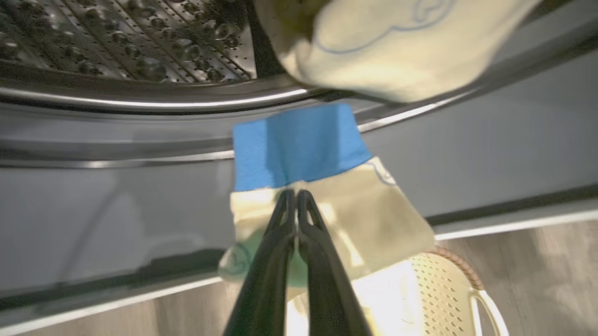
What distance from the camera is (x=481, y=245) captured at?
1.345 ft

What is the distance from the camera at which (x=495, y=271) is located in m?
0.396

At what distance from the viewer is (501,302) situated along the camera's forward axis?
0.384 m

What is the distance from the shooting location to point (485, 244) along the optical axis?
410mm

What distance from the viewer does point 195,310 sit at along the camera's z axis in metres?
0.420

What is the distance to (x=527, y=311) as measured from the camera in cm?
37.8

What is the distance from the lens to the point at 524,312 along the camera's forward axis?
0.378 metres

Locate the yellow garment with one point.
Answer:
[374,224]
